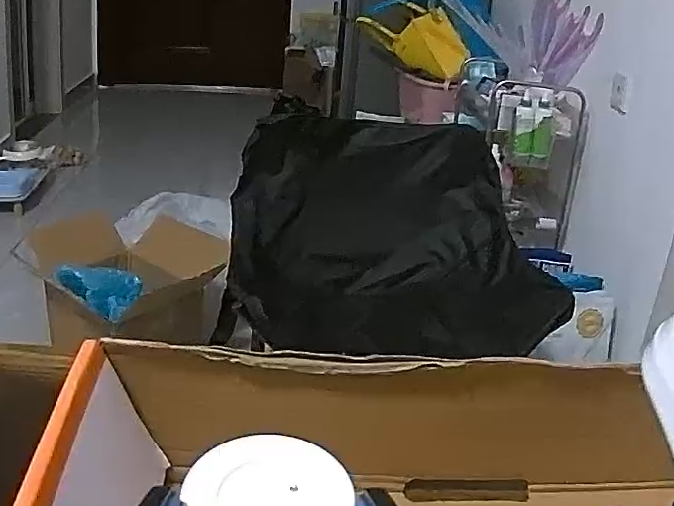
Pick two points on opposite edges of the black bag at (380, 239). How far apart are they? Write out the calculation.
True size ≈ 50.1 cm
Edges: (231, 227), (522, 251)
Size in the image = √((522 − 231)² + (251 − 227)²) = 292 px
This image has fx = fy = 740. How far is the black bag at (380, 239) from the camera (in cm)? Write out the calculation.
Distance from the camera = focal length × true size ÷ size in the image = 740 × 50.1 ÷ 292 = 127.0 cm
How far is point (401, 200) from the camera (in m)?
1.32
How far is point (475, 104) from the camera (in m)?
1.81
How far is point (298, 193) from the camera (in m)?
1.30
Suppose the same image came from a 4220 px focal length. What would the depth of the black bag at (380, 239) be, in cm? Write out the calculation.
Distance from the camera = focal length × true size ÷ size in the image = 4220 × 50.1 ÷ 292 = 724.0 cm
